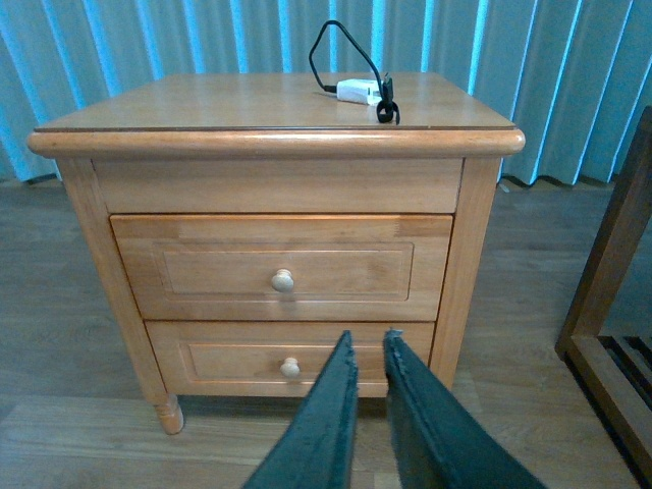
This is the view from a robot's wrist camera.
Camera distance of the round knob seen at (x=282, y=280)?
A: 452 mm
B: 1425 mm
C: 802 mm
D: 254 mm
A
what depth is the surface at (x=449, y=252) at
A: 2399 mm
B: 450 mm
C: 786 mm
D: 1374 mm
B
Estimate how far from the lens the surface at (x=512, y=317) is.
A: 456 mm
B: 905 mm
B
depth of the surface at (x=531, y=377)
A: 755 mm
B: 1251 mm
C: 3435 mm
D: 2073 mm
A
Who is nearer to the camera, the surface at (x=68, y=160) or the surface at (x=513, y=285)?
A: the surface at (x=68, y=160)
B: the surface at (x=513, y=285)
A
